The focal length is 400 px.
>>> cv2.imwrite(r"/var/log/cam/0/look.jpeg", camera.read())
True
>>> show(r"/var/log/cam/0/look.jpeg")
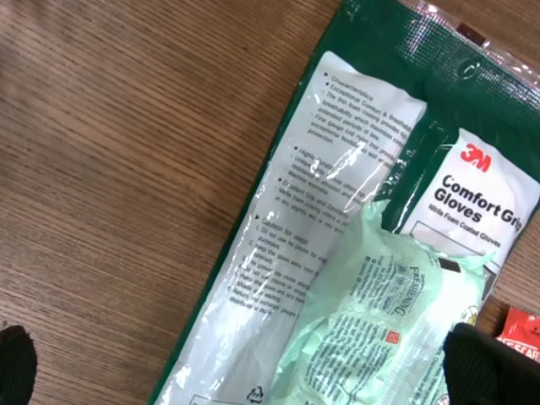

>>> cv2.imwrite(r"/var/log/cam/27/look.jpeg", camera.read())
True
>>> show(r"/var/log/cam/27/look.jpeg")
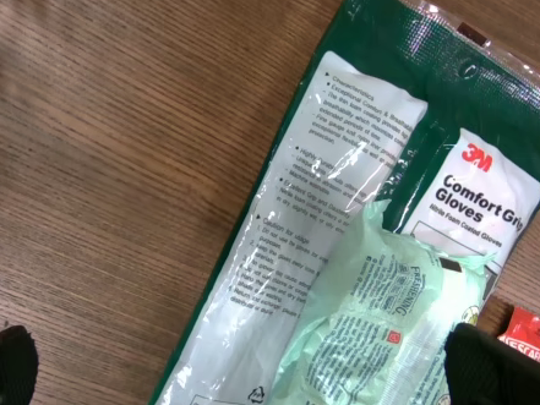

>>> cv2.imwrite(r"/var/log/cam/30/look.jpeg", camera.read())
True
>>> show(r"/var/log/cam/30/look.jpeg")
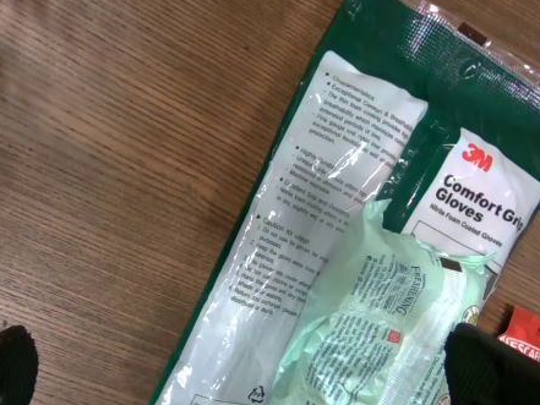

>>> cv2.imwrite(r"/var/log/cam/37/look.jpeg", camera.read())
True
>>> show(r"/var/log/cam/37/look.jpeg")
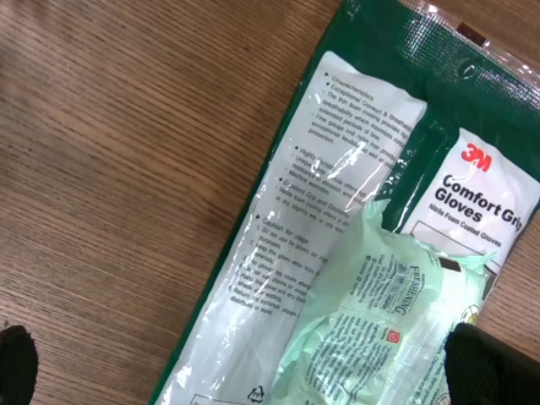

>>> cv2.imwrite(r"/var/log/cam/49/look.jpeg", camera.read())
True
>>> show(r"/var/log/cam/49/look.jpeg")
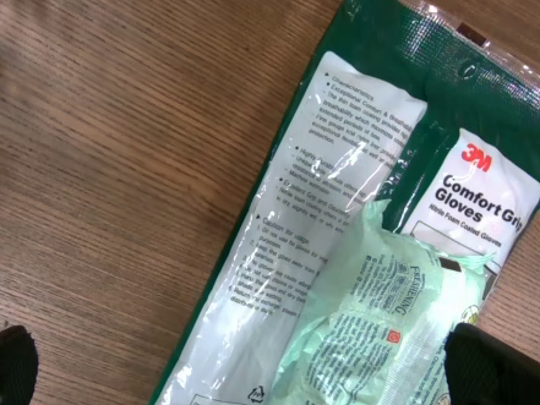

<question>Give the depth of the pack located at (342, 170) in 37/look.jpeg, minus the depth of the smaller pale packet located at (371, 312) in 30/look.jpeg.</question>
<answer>0.030 metres</answer>
